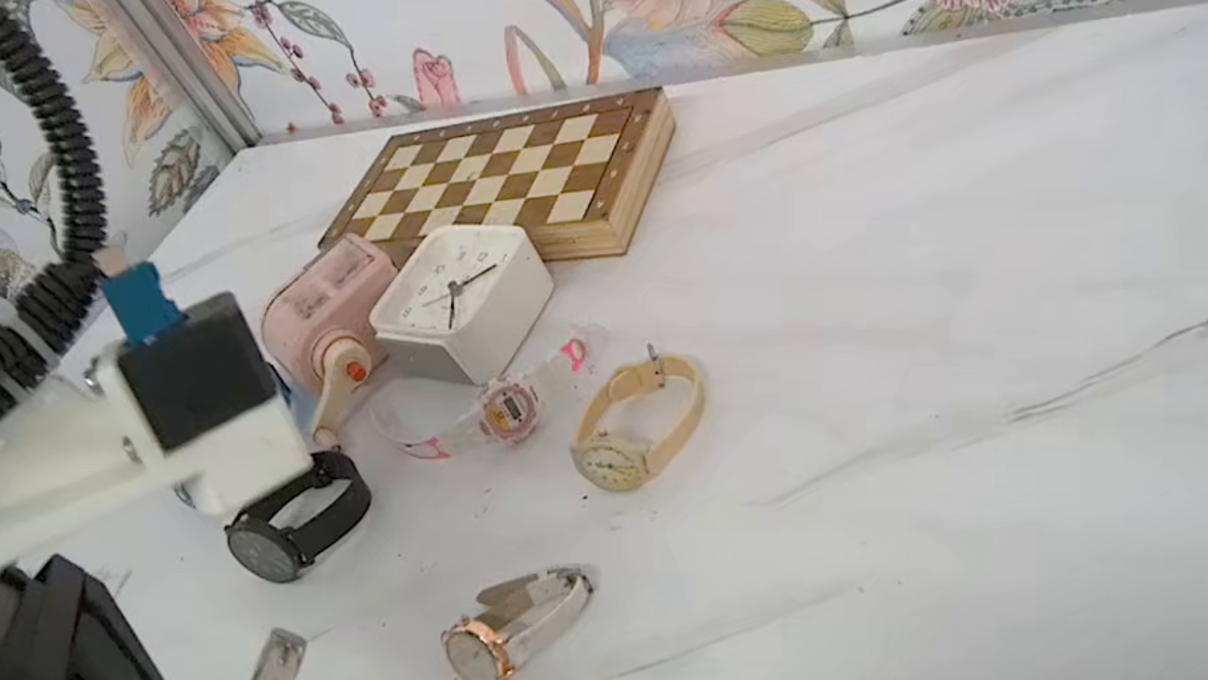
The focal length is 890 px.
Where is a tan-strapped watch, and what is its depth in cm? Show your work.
Location: (615, 462)
Endpoints: (592, 480), (688, 360)
Size in pixels = √((688 − 592)² + (480 − 360)²) = 154 px
Real size ≈ 7.8 cm
Depth = focal length × real size ÷ size in pixels = 890 × 7.8 ÷ 154 = 45.1 cm
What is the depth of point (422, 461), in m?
0.49
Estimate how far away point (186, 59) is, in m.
0.91
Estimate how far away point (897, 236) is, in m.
0.45
